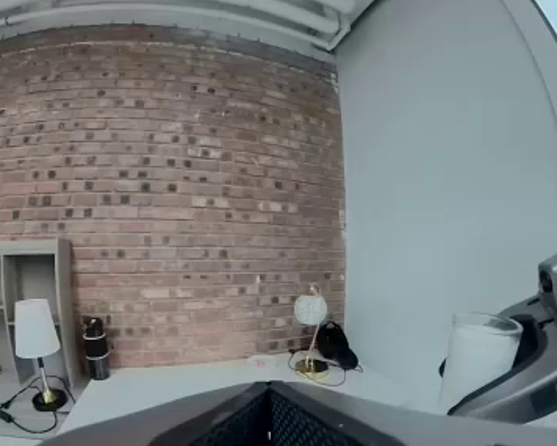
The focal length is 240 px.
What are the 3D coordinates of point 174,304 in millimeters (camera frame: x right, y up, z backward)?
(-458, -345, -931)

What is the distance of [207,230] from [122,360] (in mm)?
704

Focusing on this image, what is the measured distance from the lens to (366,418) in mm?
53

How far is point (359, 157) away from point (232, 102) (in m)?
0.727

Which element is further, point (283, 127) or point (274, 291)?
point (283, 127)

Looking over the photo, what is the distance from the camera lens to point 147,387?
0.667m

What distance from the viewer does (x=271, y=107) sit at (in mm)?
1268

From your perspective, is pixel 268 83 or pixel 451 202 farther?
pixel 268 83

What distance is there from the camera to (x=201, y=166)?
42.21 inches

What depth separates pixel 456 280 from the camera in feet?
2.328

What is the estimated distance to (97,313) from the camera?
79.4 cm

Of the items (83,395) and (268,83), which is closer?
(83,395)

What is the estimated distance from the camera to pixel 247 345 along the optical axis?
1.027 m

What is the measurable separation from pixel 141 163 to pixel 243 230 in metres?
0.554

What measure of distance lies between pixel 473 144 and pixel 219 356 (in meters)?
1.345

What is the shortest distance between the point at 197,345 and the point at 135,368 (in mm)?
306

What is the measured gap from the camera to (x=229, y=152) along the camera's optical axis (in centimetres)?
113.7

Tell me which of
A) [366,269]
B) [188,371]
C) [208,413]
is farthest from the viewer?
[366,269]

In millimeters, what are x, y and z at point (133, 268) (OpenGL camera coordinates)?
(-615, -174, -889)

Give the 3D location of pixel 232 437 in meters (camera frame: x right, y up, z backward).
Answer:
(-0.015, -0.070, -0.057)

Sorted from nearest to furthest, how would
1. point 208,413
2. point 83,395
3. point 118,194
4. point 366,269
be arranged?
point 208,413, point 83,395, point 118,194, point 366,269

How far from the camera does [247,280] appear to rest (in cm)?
108.0

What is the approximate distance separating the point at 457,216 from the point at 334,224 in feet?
2.177
